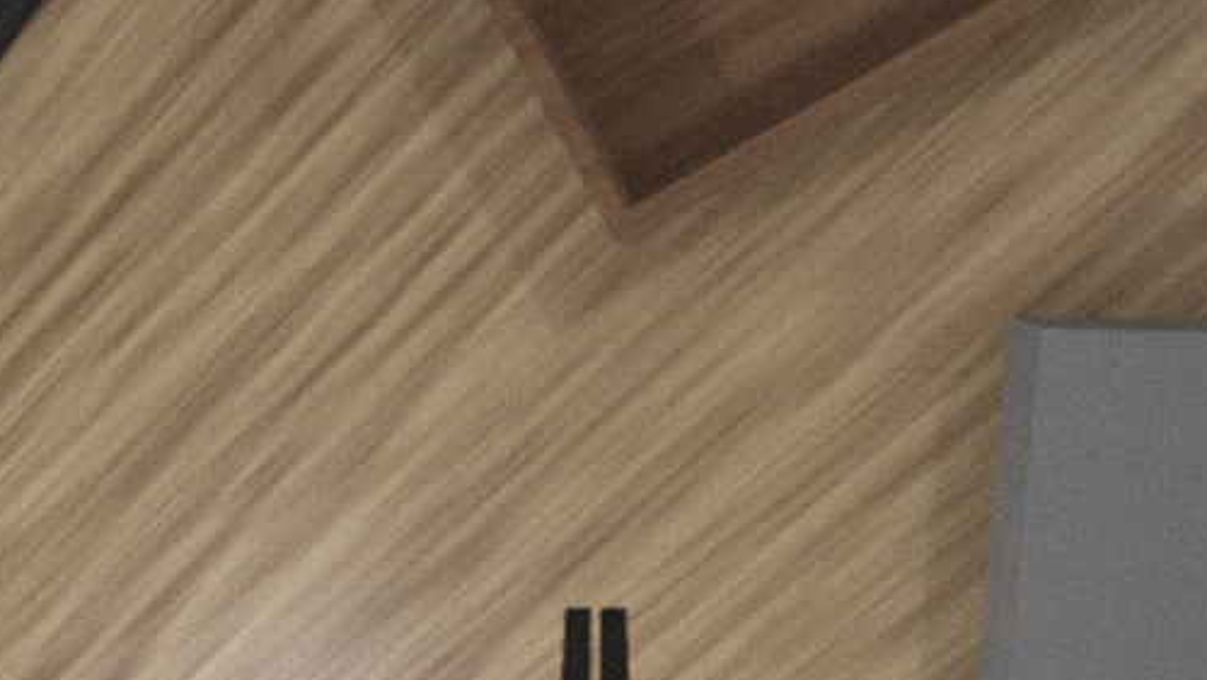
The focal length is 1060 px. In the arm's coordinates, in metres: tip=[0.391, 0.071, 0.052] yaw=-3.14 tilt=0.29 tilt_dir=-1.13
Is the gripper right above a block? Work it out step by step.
Block: pixel (1130, 560)
Where the gripper would land: (654, 460)
Error right in the image ≈ 0.093 m
Error up in the image ≈ -0.011 m
Image right, in the arm's axes = (cos(yaw), sin(yaw)) = (cos(-3.14), sin(-3.14)) = (-1.000, -0.002)
Image up, in the arm's axes = (-sin(yaw), cos(yaw)) = (0.002, -1.000)
Move = error right · image right + error up · image up = 0.093 · (-1.000, -0.002) + (-0.011) · (0.002, -1.000) = (-0.093, 0.011) m
Target = tip + move = (0.391, 0.071) + (-0.093, 0.011) = (0.298, 0.082) m
Distance to move = √((-0.093)² + 0.011²) = 0.094 m
Lined up (within 0.02 m)? 0.094 ≥ 0.02, so no
